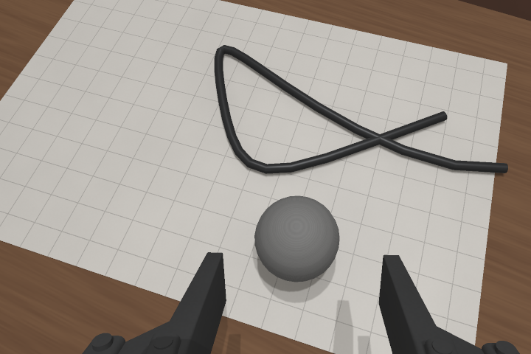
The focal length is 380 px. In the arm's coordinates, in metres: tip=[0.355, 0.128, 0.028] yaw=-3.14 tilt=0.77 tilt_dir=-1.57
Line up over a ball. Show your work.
Ball: at (296, 238)
Spot straight below the gripper: (302, 299)
Error right in the image ≈ -0.003 m
Error up in the image ≈ 0.022 m
Image right, in the arm's axes = (cos(yaw), sin(yaw)) = (cos(-3.14), sin(-3.14)) = (-1.000, -0.002)
Image up, in the arm's axes = (-sin(yaw), cos(yaw)) = (0.002, -1.000)
Move = error right * image right + error up * image up = -0.003 * (-1.000, -0.002) + 0.022 * (0.002, -1.000) = (0.003, -0.022) m
New position = tip + move = (0.355, 0.128) + (0.003, -0.022) = (0.358, 0.106) m
Length of the move = sqrt(0.003^2 + (-0.022)^2) = 0.022 m
Already lined up (within 0.02 m)? 0.022 >= 0.02, so no
